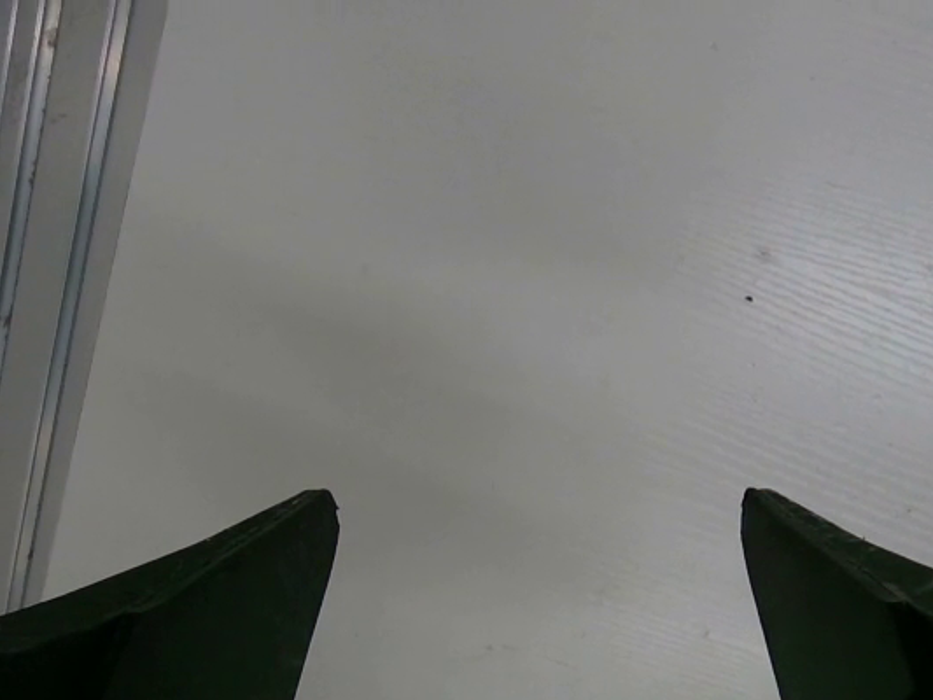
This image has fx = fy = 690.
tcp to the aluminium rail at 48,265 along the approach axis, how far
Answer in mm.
161 millimeters
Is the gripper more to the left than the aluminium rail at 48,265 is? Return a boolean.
false
